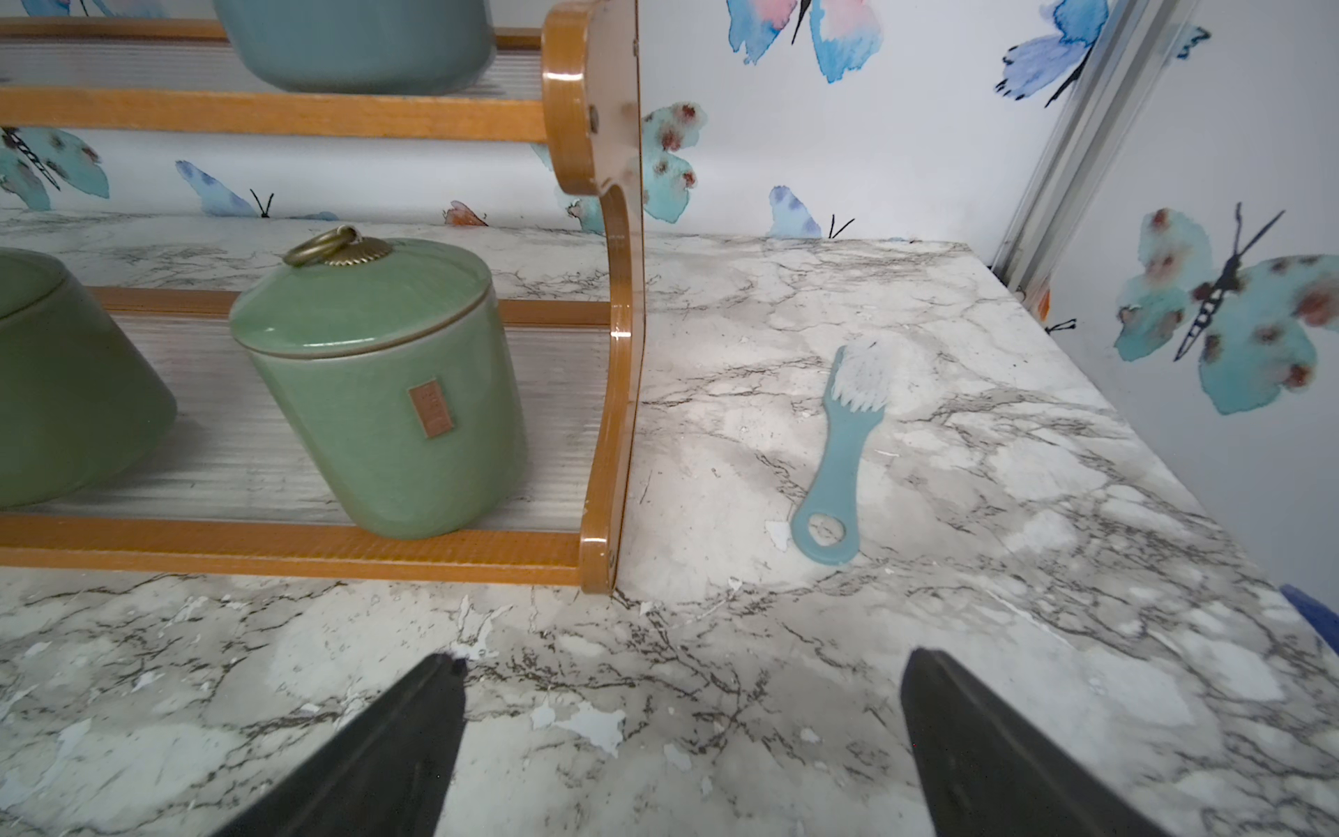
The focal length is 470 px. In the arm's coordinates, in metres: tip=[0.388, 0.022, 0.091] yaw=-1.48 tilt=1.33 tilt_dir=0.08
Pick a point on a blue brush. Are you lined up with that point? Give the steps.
Blue brush: at (843, 449)
Spot straight below the gripper: (681, 802)
Gap right in the image ≈ 0.088 m
Gap up in the image ≈ 0.143 m
Image right, in the arm's axes = (cos(yaw), sin(yaw)) = (cos(-1.48), sin(-1.48)) = (0.091, -0.996)
Image up, in the arm's axes = (-sin(yaw), cos(yaw)) = (0.996, 0.091)
Move = gap right × image right + gap up × image up = 0.088 × (0.091, -0.996) + 0.143 × (0.996, 0.091) = (0.150, -0.075) m
New position = tip + move = (0.388, 0.022) + (0.150, -0.075) = (0.538, -0.053) m
Distance to move = √(0.150² + (-0.075)²) = 0.168 m
Lined up (within 0.02 m)? 0.168 ≥ 0.02, so no
